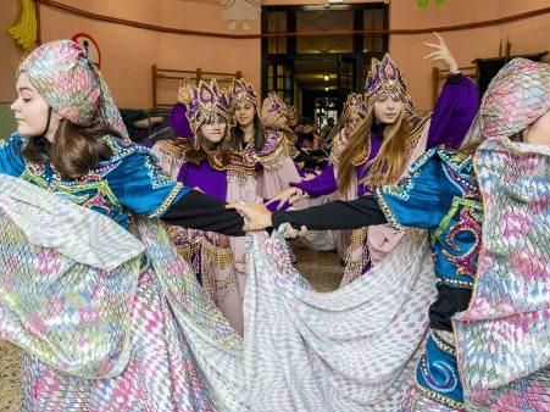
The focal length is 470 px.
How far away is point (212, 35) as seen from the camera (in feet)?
26.2

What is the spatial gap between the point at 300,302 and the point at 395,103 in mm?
1538

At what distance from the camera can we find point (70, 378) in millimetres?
1386

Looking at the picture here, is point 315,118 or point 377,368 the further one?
point 315,118

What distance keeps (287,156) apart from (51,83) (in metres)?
1.97

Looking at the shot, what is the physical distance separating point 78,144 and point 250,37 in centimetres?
733

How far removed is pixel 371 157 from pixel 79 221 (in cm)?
178

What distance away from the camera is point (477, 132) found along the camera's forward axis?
4.31ft

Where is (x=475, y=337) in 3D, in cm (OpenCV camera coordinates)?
(46, 30, 112)

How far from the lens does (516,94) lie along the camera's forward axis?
1.12m

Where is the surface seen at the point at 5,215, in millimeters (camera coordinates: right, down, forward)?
(-720, 21, 1272)

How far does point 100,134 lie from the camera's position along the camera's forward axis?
1446 millimetres

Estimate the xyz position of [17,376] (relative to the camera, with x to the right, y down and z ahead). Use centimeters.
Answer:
(-119, 78, 226)

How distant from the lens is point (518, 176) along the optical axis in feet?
3.49

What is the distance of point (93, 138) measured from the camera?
141 centimetres

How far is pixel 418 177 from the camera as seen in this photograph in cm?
124

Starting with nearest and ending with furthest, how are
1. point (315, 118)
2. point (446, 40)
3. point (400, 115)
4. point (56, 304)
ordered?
1. point (56, 304)
2. point (400, 115)
3. point (446, 40)
4. point (315, 118)

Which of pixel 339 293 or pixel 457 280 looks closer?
pixel 457 280

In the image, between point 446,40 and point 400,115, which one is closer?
point 400,115

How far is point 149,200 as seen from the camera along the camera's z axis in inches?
55.8

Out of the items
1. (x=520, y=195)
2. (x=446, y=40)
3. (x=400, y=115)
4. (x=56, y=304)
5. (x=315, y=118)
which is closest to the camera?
(x=520, y=195)

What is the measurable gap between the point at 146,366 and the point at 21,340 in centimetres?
34

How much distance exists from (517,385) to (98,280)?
3.54ft
